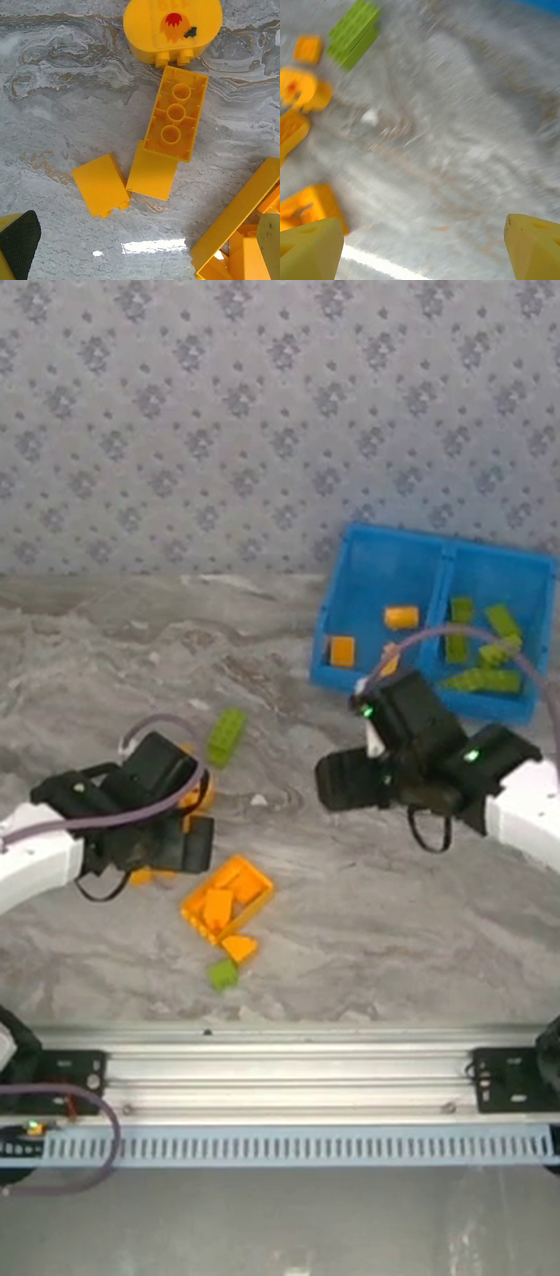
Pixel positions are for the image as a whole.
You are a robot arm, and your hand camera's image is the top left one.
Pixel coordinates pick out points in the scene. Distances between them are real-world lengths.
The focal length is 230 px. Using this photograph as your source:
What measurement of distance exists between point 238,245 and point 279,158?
6.7 cm

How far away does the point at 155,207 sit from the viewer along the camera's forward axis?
18.1 cm

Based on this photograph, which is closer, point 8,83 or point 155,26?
point 155,26

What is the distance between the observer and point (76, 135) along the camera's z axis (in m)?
0.183

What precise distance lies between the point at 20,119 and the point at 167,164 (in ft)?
0.404

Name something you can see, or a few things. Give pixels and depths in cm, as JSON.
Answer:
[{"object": "small tile", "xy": [101, 183], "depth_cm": 16.7}, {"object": "long brick", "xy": [174, 119], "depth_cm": 15.2}]

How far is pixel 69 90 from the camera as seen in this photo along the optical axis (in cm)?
18.2

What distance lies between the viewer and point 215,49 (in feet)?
0.574

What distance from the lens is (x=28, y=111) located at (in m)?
0.184

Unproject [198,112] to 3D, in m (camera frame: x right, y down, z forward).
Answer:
(0.039, -0.019, 0.154)

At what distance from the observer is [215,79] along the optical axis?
176 millimetres

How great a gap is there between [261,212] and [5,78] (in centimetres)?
22.5

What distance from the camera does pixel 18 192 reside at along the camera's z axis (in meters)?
0.186

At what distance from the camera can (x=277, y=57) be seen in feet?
0.567

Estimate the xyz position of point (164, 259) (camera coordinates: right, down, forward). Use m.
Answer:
(0.020, 0.096, 0.182)

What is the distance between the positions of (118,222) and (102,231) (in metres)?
0.015

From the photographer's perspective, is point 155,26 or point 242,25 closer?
point 155,26
